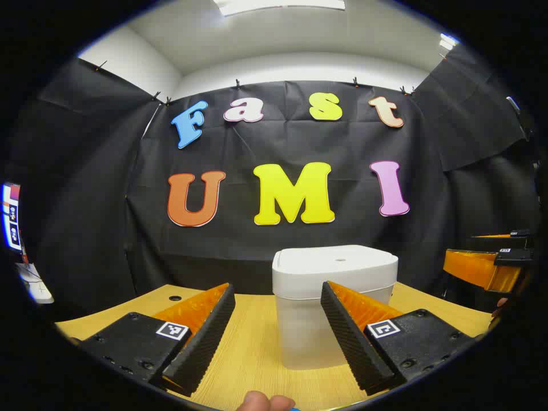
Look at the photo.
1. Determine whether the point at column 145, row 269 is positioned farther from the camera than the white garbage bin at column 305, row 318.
yes
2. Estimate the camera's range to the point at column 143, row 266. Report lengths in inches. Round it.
28 in
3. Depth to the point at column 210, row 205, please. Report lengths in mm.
801 mm
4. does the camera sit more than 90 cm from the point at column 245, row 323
no
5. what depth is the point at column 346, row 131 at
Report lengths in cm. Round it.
85 cm
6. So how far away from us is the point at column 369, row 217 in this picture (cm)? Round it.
75 cm
